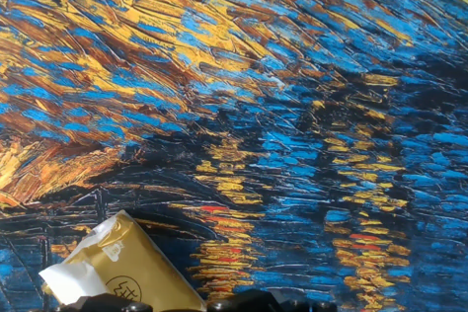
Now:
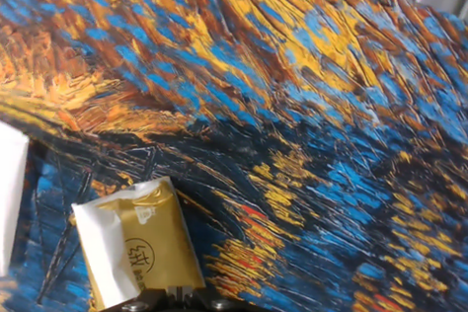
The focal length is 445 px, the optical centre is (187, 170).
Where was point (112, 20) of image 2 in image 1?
[8, 90]
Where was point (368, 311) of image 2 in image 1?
[352, 253]
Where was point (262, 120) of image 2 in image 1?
[185, 124]
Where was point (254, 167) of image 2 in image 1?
[196, 167]
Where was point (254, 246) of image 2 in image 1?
[227, 239]
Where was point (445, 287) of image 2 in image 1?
[405, 202]
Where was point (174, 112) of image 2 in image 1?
[103, 148]
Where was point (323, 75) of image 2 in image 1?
[219, 64]
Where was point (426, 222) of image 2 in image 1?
[362, 152]
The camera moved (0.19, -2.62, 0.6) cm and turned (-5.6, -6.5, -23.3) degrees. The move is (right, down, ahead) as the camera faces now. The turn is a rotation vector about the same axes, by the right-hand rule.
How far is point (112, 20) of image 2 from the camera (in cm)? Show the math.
Same point in image 1: (8, 90)
Lens distortion: small
With the camera's turn undone = (8, 90) rotated by (5.6, 6.5, 23.3) degrees = (113, -6)
Shift in y = -6 - 20 = -26 px
Pixels from centre = -6 - 170 = -176 px
Depth = (focal length * move down - pixels from centre * move ahead) / shift = (445 * (-2.62) - (-176) * 0.6) / (-26) = (-1165.9 - (-105.6)) / (-26) = -1060.3 / (-26) = 40.8 cm
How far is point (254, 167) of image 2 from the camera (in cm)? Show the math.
Same point in image 1: (196, 167)
Lens distortion: small
With the camera's turn undone = (196, 167) rotated by (5.6, 6.5, 23.3) degrees = (255, 138)
Shift in y = 138 - 167 = -29 px
Pixels from centre = 138 - 170 = -32 px
Depth = (focal length * move down - pixels from centre * move ahead) / shift = (445 * (-2.62) - (-32) * 0.6) / (-29) = (-1165.9 - (-19.2)) / (-29) = -1146.7 / (-29) = 39.5 cm
